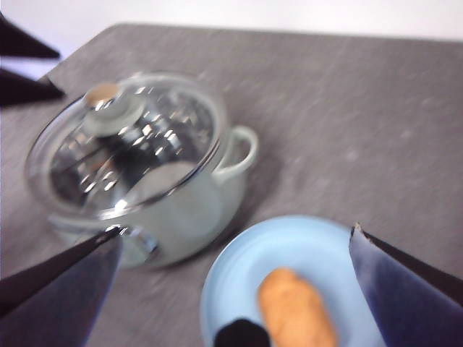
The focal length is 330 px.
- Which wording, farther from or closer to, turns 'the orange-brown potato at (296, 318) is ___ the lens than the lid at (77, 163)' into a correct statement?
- closer to
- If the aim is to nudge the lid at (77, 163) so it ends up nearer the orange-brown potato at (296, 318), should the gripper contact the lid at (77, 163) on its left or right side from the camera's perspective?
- left
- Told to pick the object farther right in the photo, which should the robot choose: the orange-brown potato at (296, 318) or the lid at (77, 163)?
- the orange-brown potato
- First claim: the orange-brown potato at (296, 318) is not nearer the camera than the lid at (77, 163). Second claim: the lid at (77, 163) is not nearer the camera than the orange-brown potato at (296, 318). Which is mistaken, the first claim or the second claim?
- the first claim
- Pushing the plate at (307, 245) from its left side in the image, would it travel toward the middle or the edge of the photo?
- the edge
